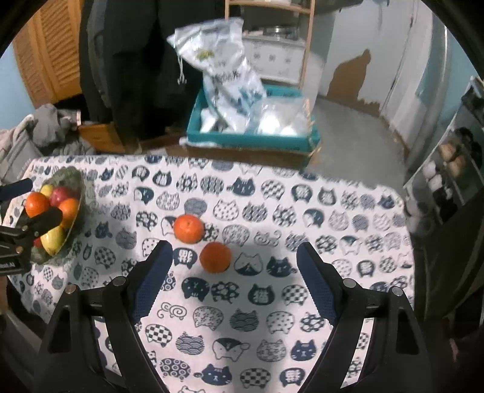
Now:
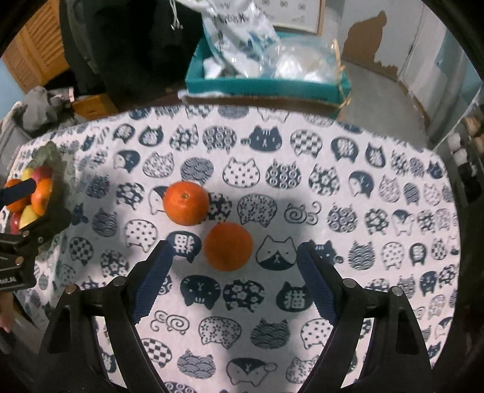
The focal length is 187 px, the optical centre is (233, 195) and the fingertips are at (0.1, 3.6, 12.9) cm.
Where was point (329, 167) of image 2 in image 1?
[288, 206]
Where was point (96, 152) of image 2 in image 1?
[117, 184]
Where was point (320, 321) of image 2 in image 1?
[280, 313]
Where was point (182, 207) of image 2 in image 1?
[186, 231]
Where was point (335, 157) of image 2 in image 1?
[294, 199]
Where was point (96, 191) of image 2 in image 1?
[120, 215]
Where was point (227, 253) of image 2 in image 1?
[214, 261]
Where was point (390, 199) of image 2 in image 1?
[339, 228]
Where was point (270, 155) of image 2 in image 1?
[246, 198]
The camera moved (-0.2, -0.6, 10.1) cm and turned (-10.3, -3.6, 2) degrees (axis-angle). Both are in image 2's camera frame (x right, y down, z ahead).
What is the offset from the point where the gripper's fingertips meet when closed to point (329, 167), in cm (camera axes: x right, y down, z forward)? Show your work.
Same point in image 1: (288, 206)
Lens distortion: too large to triangulate
Depth ≈ 20.5 cm
Right of the camera ≈ 11.6 cm
Down from the camera ≈ -3.5 cm
Offset = (right, down, depth) - fingertips = (11.6, -3.5, 20.5) - (0.1, 3.6, 12.9) = (11.5, -7.1, 7.6) cm
Is that point where the fingertips would close? no
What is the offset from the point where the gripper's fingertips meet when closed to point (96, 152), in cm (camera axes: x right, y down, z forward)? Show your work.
Same point in image 1: (117, 184)
Lens distortion: too large to triangulate
Depth ≈ 22.6 cm
Right of the camera ≈ -21.3 cm
Down from the camera ≈ -6.7 cm
Offset = (right, down, depth) - fingertips = (-21.3, -6.7, 22.6) - (0.1, 3.6, 12.9) = (-21.4, -10.3, 9.7) cm
Is that point where the fingertips would close? no
